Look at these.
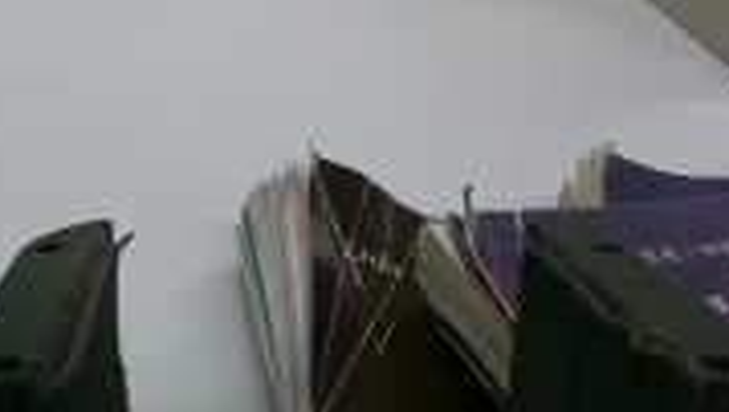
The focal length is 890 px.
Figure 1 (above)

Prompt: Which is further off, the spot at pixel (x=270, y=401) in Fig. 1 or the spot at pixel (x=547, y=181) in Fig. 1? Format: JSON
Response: {"estimate": "spot at pixel (x=547, y=181) in Fig. 1"}

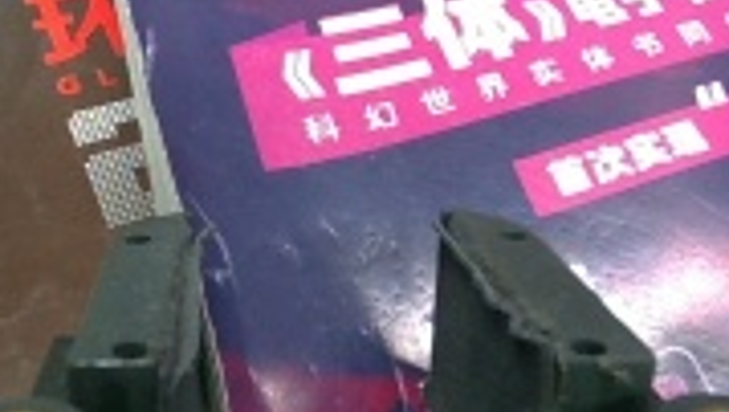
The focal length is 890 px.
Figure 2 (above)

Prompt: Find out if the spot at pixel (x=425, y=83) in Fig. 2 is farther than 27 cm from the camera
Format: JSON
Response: {"estimate": false}

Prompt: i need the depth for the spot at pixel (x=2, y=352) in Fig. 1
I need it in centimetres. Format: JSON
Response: {"estimate_cm": 7.0}

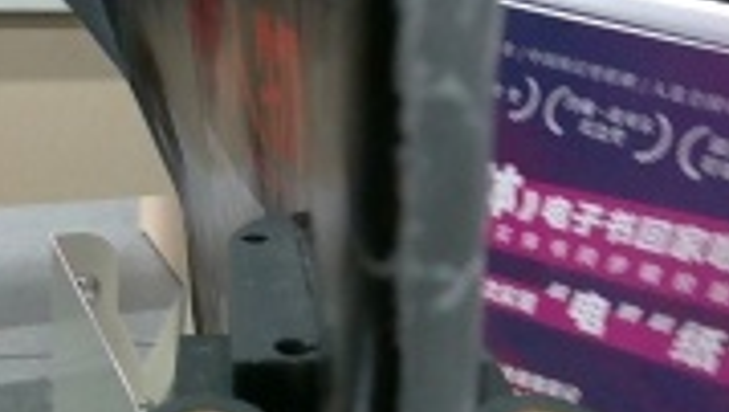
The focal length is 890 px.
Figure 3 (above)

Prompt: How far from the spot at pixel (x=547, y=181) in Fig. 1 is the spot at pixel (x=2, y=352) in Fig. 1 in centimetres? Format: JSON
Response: {"estimate_cm": 18.3}

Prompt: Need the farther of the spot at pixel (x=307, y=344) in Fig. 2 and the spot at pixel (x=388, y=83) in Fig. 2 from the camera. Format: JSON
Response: {"estimate": "spot at pixel (x=388, y=83) in Fig. 2"}

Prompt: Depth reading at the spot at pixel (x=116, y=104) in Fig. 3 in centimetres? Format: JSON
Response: {"estimate_cm": 152.4}

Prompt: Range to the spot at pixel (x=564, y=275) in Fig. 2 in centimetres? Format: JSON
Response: {"estimate_cm": 8.6}

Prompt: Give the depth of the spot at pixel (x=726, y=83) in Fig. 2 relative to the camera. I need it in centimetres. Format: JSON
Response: {"estimate_cm": 16.4}

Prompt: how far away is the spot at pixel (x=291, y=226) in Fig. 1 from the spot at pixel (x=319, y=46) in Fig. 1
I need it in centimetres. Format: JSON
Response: {"estimate_cm": 13.2}

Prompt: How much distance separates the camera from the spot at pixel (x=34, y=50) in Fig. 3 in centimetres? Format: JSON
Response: {"estimate_cm": 141.0}

